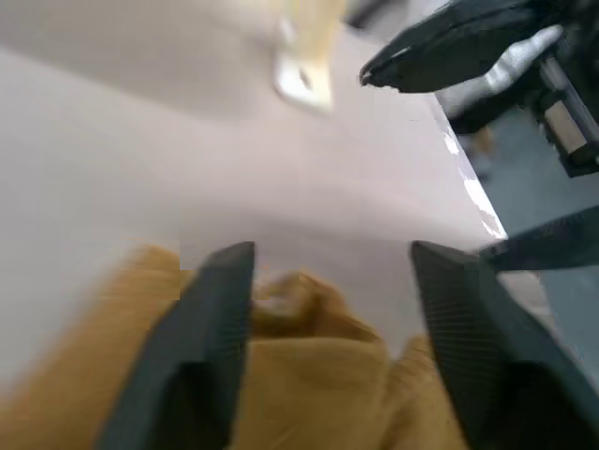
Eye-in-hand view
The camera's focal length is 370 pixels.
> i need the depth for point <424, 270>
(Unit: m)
Approximately 0.097 m
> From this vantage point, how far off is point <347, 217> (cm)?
Approximately 20.0 cm
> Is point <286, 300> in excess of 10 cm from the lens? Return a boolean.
True
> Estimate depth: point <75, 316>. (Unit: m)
Approximately 0.113 m
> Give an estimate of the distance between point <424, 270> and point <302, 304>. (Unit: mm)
Approximately 56 mm
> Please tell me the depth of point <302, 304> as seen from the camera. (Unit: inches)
Approximately 5.5 in
